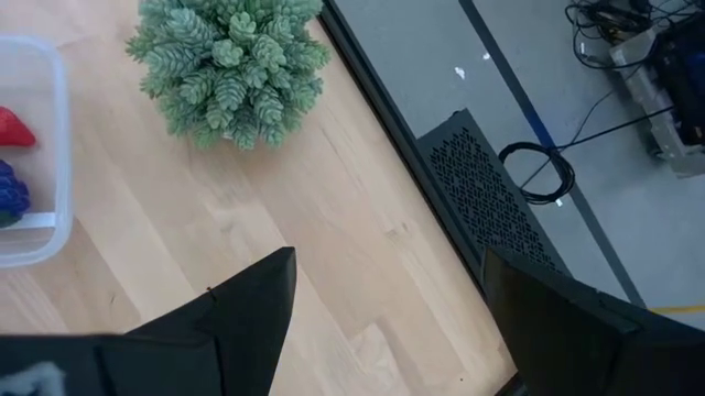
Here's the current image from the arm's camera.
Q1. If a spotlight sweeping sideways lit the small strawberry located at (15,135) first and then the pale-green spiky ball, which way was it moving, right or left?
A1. right

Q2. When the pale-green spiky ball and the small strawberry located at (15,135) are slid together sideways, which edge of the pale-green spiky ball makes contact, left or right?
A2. left

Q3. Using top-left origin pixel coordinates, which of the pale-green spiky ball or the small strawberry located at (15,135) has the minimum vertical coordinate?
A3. the pale-green spiky ball

